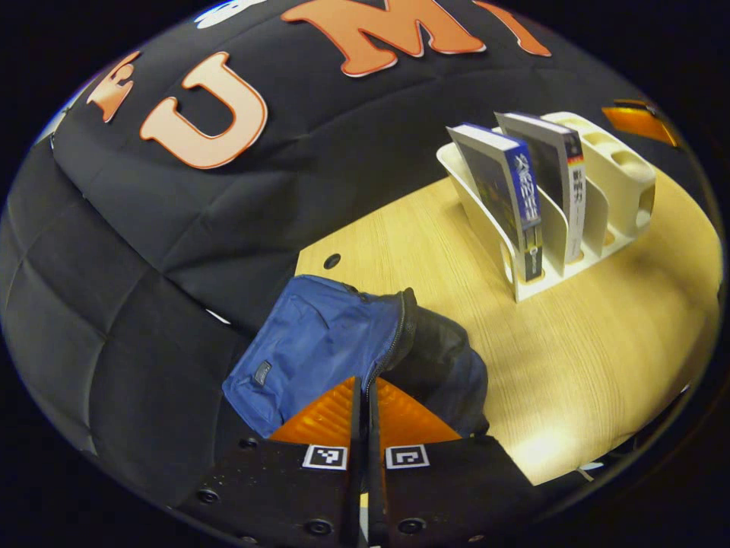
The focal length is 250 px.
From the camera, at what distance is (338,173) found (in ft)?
1.851

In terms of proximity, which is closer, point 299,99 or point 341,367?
point 341,367

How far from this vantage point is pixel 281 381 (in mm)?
326

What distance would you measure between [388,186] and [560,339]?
569 millimetres

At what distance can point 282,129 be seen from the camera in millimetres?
422

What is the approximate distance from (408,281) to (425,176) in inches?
13.86

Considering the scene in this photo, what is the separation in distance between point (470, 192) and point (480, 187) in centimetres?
5.2

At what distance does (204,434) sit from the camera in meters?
0.428

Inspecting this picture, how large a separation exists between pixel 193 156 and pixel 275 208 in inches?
11.44

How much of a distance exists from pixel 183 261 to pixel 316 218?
1.511 ft

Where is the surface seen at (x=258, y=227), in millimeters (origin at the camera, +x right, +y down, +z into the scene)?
(-311, -158, 658)

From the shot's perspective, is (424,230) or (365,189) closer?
(424,230)

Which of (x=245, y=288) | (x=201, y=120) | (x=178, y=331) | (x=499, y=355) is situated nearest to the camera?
(x=499, y=355)

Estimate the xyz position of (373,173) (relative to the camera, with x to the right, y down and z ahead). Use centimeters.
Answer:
(2.4, -29.5, 57.9)

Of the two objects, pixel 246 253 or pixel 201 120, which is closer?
pixel 201 120

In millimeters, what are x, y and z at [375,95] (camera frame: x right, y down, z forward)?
(26, -428, 383)

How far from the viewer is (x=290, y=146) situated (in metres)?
0.470

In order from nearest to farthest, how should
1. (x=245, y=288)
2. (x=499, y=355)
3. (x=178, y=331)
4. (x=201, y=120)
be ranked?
1. (x=499, y=355)
2. (x=201, y=120)
3. (x=178, y=331)
4. (x=245, y=288)

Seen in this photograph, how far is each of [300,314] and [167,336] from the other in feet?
1.704

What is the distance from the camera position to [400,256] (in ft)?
1.750

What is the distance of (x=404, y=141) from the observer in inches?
19.69

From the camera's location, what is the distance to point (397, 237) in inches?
22.96

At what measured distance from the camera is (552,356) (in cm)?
23.8
